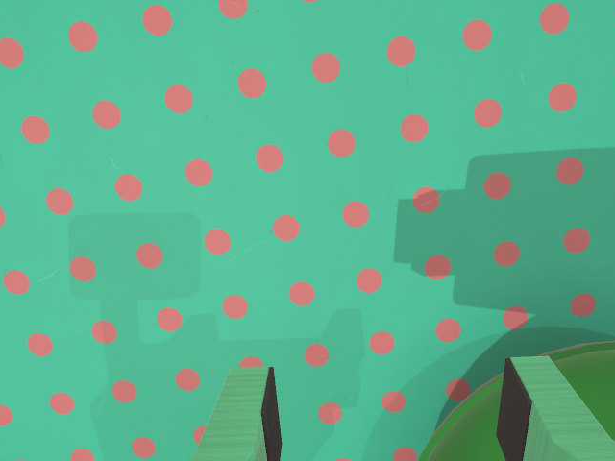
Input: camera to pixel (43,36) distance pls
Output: 208 millimetres
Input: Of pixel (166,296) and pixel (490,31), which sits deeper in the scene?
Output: pixel (166,296)
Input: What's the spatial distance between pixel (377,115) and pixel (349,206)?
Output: 40 millimetres
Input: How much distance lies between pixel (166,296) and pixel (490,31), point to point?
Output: 181 millimetres
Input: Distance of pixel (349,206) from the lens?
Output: 215 millimetres
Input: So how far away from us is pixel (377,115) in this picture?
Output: 205 millimetres
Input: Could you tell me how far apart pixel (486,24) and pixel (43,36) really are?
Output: 180 millimetres
